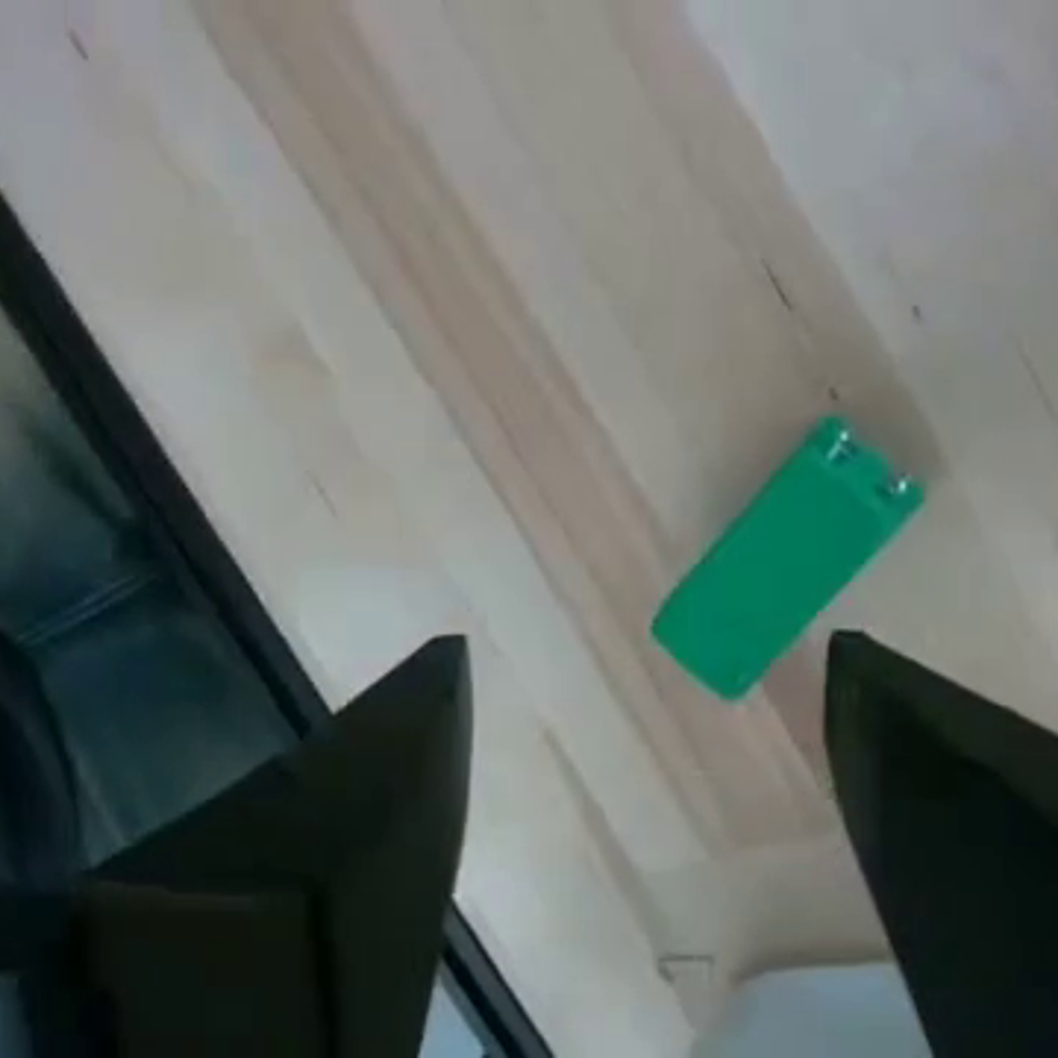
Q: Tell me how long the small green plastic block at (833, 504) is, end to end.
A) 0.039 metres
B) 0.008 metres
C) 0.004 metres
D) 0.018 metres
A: A) 0.039 metres
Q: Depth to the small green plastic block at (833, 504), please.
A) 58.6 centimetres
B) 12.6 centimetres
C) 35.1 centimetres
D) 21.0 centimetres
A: B) 12.6 centimetres
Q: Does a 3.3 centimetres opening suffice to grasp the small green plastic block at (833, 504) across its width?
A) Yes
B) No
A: A) Yes
